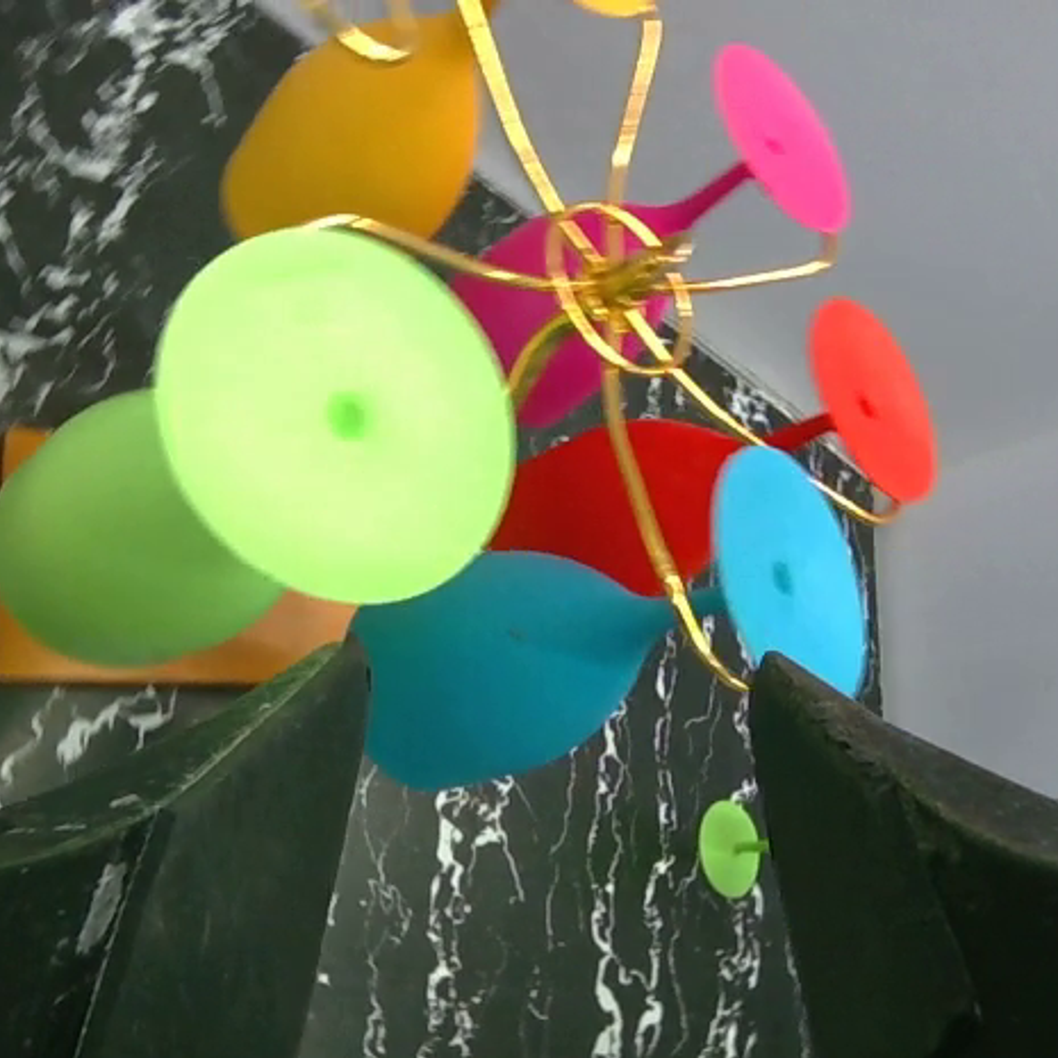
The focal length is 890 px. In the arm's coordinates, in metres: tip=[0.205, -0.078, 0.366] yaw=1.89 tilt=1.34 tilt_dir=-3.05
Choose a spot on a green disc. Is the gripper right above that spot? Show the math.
Green disc: at (337, 408)
Spot straight below the gripper: (9, 804)
Gap right in the image ≈ -0.027 m (as if seen from straight overhead; perspective puts the point's pixel right of the landing spot)
Gap up in the image ≈ 0.052 m
Image right, in the arm's axes = (cos(yaw), sin(yaw)) = (cos(1.89), sin(1.89)) = (-0.314, 0.949)
Image up, in the arm's axes = (-sin(yaw), cos(yaw)) = (-0.949, -0.314)
Move = gap right · image right + gap up · image up = -0.027 · (-0.314, 0.949) + 0.052 · (-0.949, -0.314) = (-0.041, -0.042) m
Target = tip + move = (0.205, -0.078) + (-0.041, -0.042) = (0.164, -0.120) m
Length of the move = √((-0.041)² + (-0.042)²) = 0.059 m
Lined up (within 0.02 m)? 0.059 ≥ 0.02, so no
